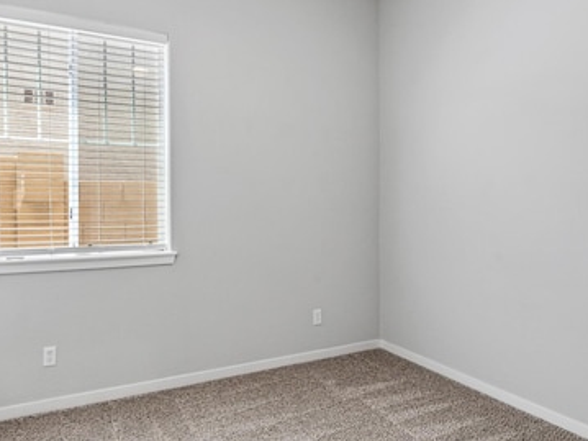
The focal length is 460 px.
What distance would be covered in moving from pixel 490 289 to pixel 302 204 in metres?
1.37

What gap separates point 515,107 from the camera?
2.94 meters

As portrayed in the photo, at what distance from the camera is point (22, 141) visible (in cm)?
250

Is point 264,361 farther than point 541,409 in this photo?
Yes

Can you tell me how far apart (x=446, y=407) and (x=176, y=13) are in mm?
2994

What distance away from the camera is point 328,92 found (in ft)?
11.9

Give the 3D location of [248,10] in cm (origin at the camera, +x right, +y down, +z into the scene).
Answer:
(-34, -149, 320)

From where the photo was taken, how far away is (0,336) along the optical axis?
2450 mm

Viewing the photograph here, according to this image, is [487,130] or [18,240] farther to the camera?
[487,130]

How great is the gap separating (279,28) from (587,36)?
6.12 feet

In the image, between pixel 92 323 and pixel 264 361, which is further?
pixel 264 361

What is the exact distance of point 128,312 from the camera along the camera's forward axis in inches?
112

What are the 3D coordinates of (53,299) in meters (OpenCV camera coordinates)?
(-1.42, 0.46, 2.59)

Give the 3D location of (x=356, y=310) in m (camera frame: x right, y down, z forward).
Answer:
(0.48, 0.73, 3.86)

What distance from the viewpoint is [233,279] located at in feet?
10.7

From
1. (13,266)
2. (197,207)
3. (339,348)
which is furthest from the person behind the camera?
(339,348)

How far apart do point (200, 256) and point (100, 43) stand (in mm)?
1510

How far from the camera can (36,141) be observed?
2548mm

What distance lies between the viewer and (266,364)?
3.42 meters

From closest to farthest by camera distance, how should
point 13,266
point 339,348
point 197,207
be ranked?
point 13,266 < point 197,207 < point 339,348

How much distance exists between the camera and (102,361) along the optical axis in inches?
109

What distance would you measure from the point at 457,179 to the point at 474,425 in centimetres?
153

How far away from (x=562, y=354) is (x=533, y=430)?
441 millimetres
